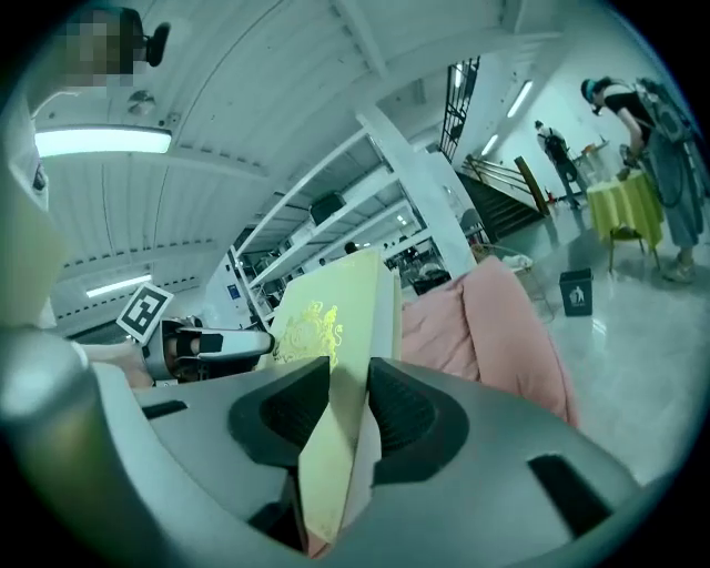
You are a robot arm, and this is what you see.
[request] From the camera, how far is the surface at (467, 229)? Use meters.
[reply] 2.347 meters
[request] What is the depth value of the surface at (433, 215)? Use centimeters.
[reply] 121.3 centimeters
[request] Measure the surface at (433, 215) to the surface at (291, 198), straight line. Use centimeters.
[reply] 119.5 centimeters
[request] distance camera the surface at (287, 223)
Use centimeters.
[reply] 177.7 centimeters
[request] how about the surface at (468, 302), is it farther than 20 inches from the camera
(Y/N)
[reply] N
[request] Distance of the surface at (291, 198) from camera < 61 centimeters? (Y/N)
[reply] N
